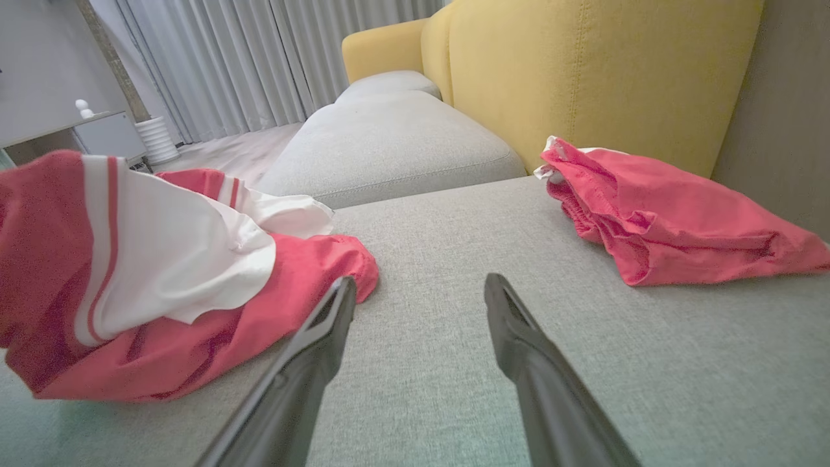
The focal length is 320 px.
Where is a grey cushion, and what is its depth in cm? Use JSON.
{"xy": [384, 146], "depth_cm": 66.7}
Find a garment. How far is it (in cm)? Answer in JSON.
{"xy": [154, 289], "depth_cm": 17.5}
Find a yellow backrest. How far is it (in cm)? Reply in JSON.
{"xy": [609, 73], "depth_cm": 46.2}
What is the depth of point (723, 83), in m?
0.473
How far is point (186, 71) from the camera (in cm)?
310.3
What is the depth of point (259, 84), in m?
3.227
